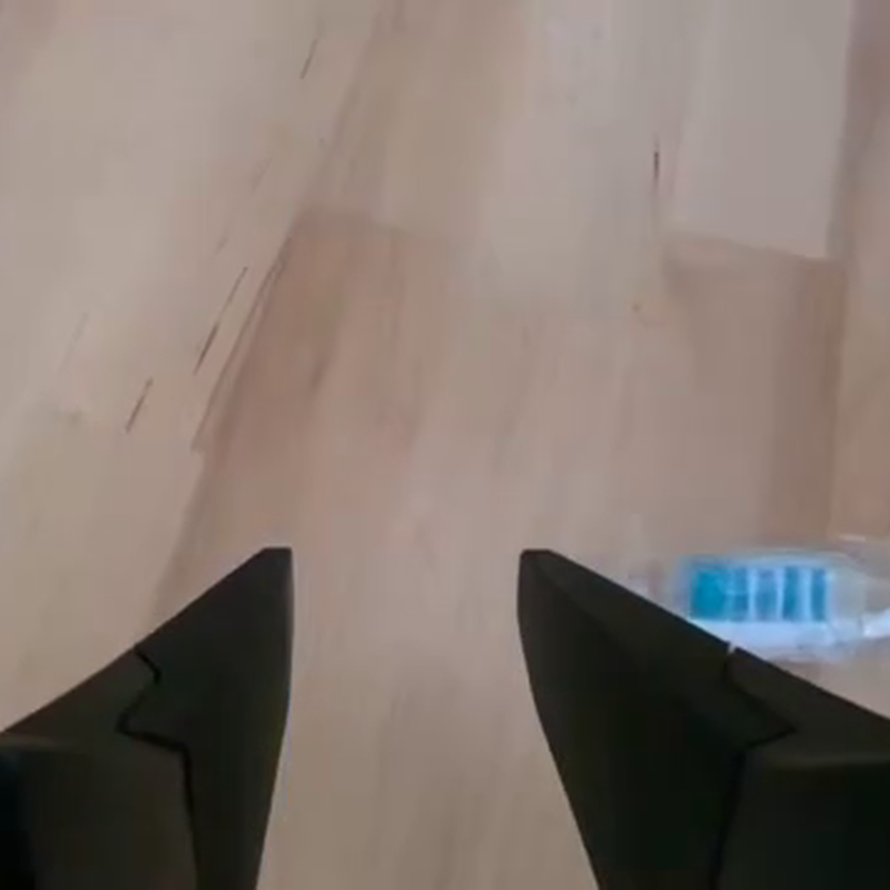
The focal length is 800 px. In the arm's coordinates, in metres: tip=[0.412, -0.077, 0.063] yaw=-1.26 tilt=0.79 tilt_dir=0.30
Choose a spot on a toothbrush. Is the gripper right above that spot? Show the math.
Toothbrush: pixel (779, 601)
Going straight down, the gripper lands at: (384, 675)
Offset right in the picture ≈ 0.079 m
Offset up in the picture ≈ 0.011 m
Picture right, in the arm's axes = (cos(yaw), sin(yaw)) = (cos(-1.26), sin(-1.26)) = (0.306, -0.952)
Picture up, in the arm's axes = (-sin(yaw), cos(yaw)) = (0.952, 0.306)
Move = offset right × picture right + offset up × picture up = 0.079 × (0.306, -0.952) + 0.011 × (0.952, 0.306) = (0.035, -0.072) m
Target = tip + move = (0.412, -0.077) + (0.035, -0.072) = (0.447, -0.149) m
Distance to move = √(0.035² + (-0.072)²) = 0.080 m
Lined up (within 0.02 m)? 0.080 ≥ 0.02, so no
